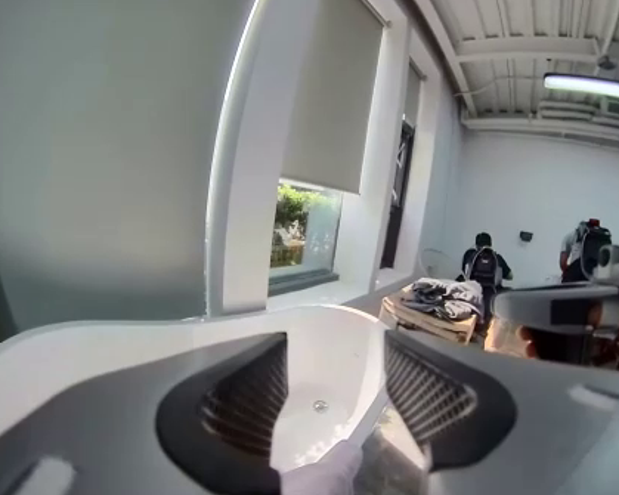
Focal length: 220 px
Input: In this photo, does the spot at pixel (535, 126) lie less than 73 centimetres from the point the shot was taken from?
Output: No
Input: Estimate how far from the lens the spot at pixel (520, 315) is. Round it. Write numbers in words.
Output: Thirteen centimetres
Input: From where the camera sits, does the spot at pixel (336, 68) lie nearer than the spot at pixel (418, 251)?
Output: Yes
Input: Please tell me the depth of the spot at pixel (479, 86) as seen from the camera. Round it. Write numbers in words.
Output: One hundred eighty-eight centimetres
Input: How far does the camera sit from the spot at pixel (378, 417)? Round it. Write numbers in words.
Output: Forty-six centimetres
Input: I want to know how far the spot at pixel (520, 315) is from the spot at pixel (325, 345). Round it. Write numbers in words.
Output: One hundred centimetres
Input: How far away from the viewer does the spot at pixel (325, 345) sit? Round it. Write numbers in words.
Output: One hundred four centimetres
